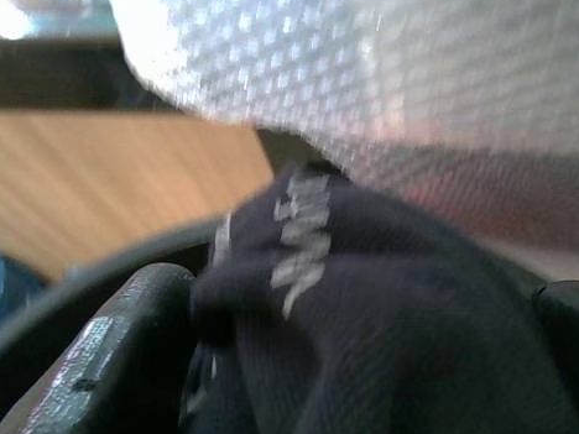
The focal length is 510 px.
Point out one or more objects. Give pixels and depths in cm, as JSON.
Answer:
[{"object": "dark garment", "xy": [377, 359], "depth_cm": 6.3}]

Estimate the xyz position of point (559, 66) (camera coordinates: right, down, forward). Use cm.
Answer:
(7.8, -4.3, 14.3)

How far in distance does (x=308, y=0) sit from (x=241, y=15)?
24 mm

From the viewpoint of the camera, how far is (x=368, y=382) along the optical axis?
61 millimetres

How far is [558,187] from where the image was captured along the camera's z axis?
0.651 feet

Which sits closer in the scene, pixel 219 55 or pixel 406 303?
pixel 406 303

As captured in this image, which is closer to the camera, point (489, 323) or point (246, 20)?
point (489, 323)

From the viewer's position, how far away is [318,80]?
0.176 metres

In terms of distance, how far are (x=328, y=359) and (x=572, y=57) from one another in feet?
0.405

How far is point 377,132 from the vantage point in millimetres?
192

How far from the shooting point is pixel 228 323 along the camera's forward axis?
0.268 feet

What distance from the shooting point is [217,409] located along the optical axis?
0.236 ft

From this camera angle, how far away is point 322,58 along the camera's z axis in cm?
16.7

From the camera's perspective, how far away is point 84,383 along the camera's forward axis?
2.50 inches

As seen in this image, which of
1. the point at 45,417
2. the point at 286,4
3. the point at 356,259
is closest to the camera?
the point at 45,417

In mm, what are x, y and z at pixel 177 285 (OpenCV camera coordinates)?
(-19, 12, 88)

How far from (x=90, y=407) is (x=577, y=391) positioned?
7.1 cm
